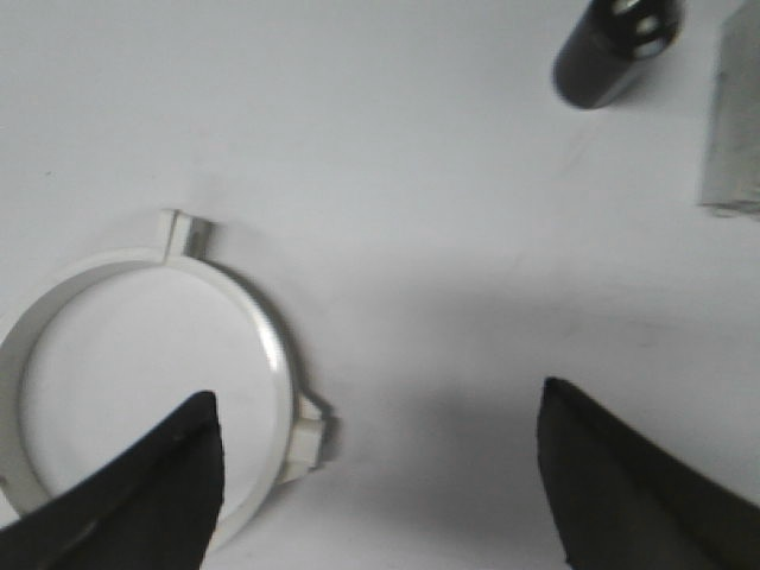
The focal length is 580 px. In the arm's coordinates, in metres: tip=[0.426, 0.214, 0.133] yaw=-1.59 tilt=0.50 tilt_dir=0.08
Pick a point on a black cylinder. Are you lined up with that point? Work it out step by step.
Black cylinder: pixel (613, 46)
Where the gripper would land: (404, 392)
Gap right in the image ≈ 0.071 m
Gap up in the image ≈ 0.111 m
Image right, in the arm's axes = (cos(yaw), sin(yaw)) = (cos(-1.59), sin(-1.59)) = (-0.019, -1.000)
Image up, in the arm's axes = (-sin(yaw), cos(yaw)) = (1.000, -0.019)
Move = gap right · image right + gap up · image up = 0.071 · (-0.019, -1.000) + 0.111 · (1.000, -0.019) = (0.110, -0.073) m
Goal = tip + move = (0.426, 0.214) + (0.110, -0.073) = (0.536, 0.141) m
Length of the move = √(0.110² + (-0.073)²) = 0.132 m
Lined up (within 0.02 m)? 0.132 ≥ 0.02, so no
